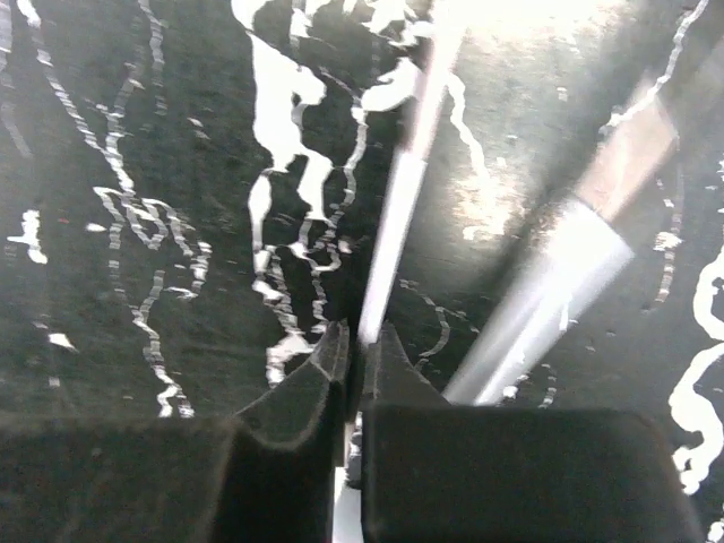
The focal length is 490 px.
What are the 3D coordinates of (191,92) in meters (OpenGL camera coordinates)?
(-0.043, 0.046, -0.127)

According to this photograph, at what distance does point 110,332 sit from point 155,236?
0.038 m

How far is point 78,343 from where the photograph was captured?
0.160 meters

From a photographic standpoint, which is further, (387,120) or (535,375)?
(535,375)

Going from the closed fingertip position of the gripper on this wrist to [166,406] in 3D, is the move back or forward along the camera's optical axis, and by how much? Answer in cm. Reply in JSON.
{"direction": "forward", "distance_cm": 1.9}

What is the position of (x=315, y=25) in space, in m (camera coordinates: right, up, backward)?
(-0.011, 0.059, -0.119)

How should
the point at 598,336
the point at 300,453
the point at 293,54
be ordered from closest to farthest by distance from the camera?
the point at 300,453 < the point at 293,54 < the point at 598,336

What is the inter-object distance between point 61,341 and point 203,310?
4.9cm

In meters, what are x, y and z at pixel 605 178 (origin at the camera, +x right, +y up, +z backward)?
(0.066, 0.025, -0.129)

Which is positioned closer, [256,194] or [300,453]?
[300,453]

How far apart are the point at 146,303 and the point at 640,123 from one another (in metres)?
0.149

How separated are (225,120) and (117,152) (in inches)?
1.24

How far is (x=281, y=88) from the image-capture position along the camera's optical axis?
0.125m

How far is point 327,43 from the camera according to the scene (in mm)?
120

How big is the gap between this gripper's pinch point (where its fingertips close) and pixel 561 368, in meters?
0.066

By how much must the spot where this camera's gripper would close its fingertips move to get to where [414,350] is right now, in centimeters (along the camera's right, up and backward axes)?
(1.7, -0.6, -0.5)

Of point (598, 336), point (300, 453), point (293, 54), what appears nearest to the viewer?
point (300, 453)

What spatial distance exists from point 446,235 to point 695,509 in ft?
0.487

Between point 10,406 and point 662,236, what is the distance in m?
0.217

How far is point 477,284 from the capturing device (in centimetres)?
14.4

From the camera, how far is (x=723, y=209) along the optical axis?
13.1 centimetres

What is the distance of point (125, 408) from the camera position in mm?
170

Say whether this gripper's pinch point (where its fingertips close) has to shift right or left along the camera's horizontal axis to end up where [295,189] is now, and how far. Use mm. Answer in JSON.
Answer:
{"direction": "left", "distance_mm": 18}

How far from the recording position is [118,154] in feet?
0.442

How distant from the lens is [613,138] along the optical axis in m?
0.125

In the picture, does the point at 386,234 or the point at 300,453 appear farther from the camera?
the point at 386,234

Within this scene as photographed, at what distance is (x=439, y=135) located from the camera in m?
0.128
